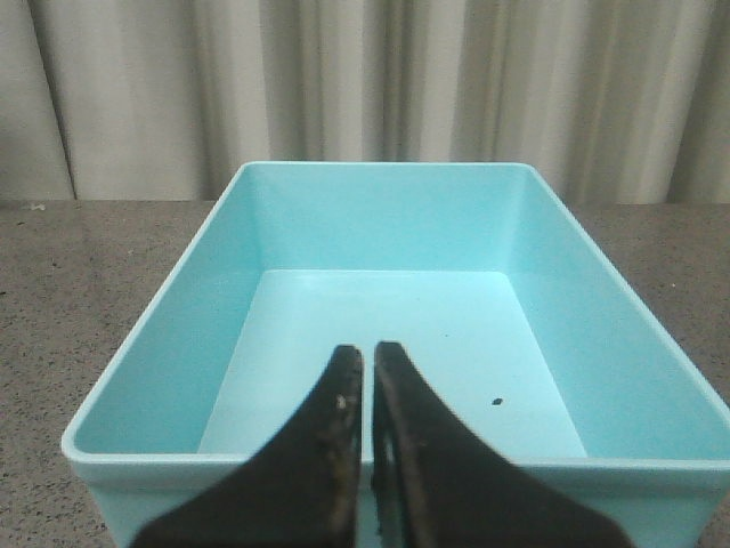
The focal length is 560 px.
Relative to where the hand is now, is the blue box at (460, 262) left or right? Right.
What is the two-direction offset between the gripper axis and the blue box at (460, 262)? 8.8 cm to the right; 11.0 cm down.
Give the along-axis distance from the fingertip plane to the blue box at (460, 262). 36.0 cm.
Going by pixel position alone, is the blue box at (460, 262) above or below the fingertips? Above.
